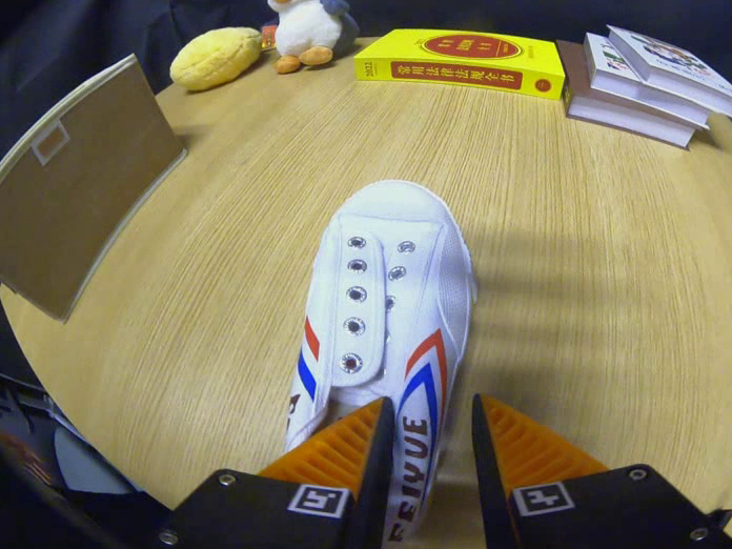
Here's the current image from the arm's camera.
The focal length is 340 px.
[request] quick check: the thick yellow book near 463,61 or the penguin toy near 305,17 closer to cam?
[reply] The thick yellow book is nearer.
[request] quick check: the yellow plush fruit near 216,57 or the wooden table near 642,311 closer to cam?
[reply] The wooden table is nearer.
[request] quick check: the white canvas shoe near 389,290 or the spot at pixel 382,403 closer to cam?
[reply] The spot at pixel 382,403 is nearer.
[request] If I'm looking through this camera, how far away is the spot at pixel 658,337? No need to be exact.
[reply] I'd estimate 16 cm.
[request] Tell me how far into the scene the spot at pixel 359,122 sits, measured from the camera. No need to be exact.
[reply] Around 33 cm.
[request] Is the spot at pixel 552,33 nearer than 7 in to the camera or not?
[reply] no
